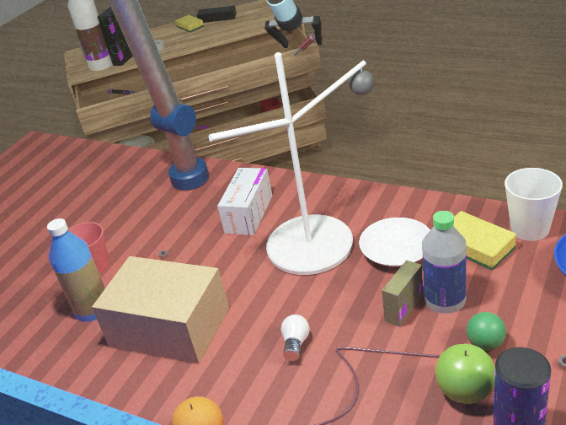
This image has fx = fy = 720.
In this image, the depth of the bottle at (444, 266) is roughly 1.09 meters.
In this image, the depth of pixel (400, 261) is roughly 1.26 meters.
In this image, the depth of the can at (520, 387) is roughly 0.88 meters.
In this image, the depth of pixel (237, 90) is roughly 2.46 meters.
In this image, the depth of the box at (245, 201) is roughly 1.36 meters.
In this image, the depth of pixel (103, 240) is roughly 1.34 meters.
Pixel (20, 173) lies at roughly 1.70 meters from the camera.
